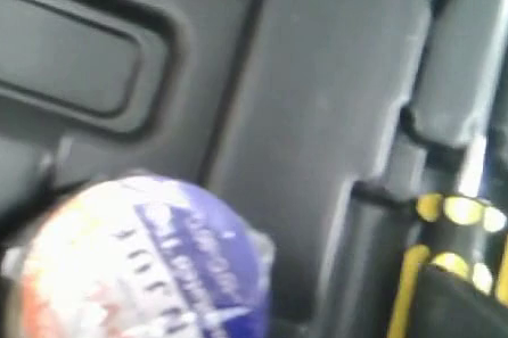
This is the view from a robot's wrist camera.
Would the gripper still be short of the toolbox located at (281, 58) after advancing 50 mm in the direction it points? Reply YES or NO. NO.
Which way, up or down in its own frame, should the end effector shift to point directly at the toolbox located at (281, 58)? Shift up.
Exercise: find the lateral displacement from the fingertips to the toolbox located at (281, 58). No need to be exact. It's 2 cm to the right.
